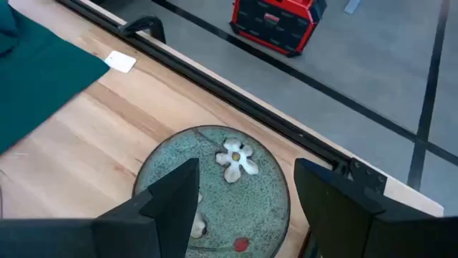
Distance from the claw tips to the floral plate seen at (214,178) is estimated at 23.7 cm.
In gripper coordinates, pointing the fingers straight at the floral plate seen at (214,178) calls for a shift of 3.0 cm left and 13.1 cm down.
